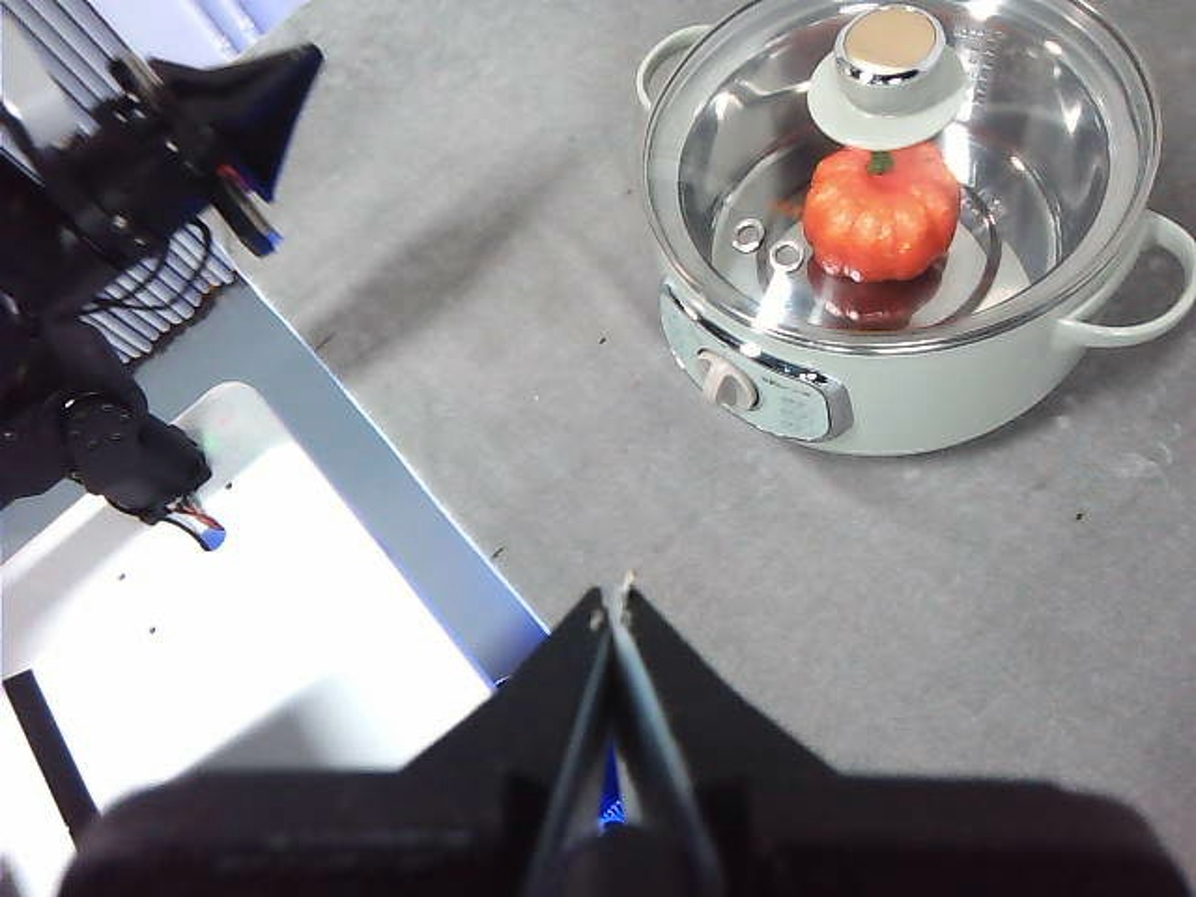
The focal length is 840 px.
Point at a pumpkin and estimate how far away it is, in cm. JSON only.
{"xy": [882, 212], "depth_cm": 43.7}
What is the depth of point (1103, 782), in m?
0.403
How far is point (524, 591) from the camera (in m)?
0.507
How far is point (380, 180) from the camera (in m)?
0.676
